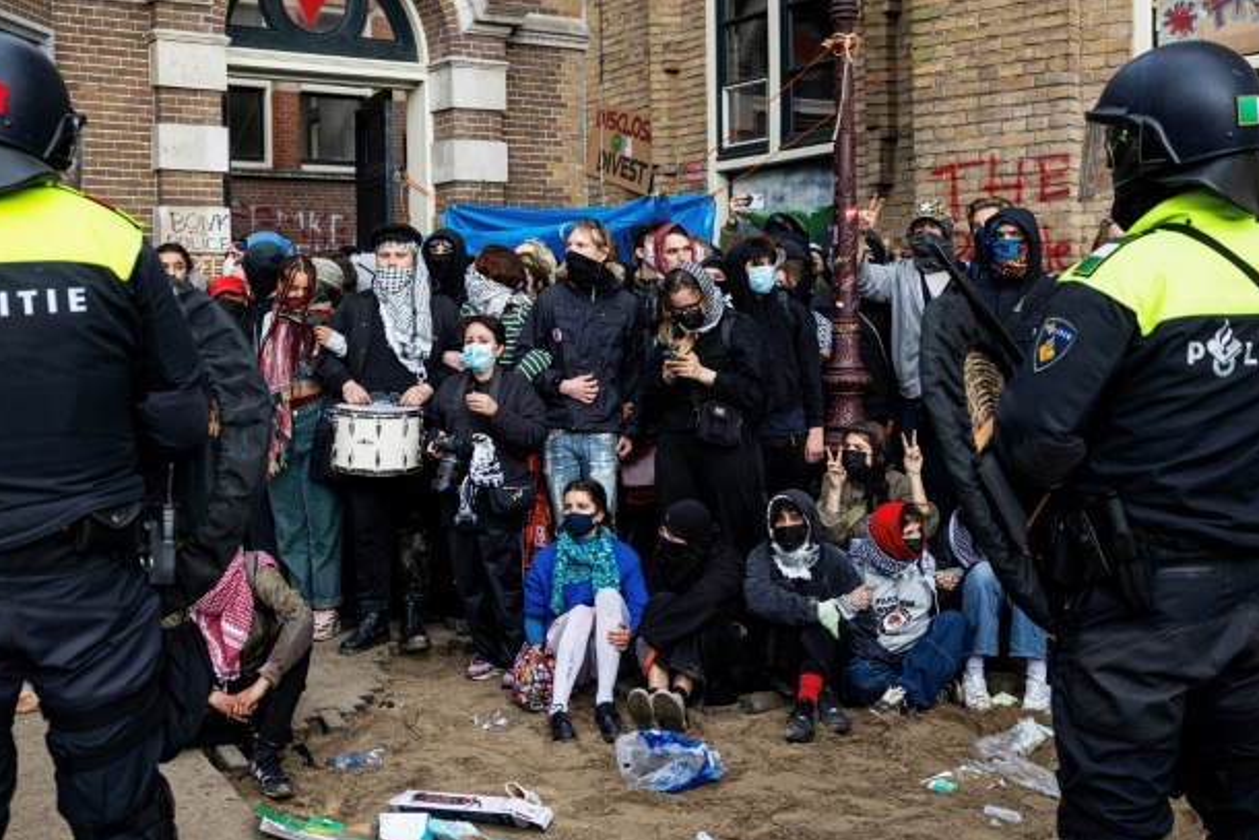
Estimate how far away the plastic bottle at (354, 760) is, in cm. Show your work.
Endpoints: (325, 765), (384, 756)
Real size ≈ 25.9 cm
Size in pixels = √((384 − 325)² + (765 − 756)²) = 60 px
Focal length ≈ 1400 px
Distance from the camera = focal length × real size ÷ size in pixels = 1400 × 25.9 ÷ 60 = 604.3 cm
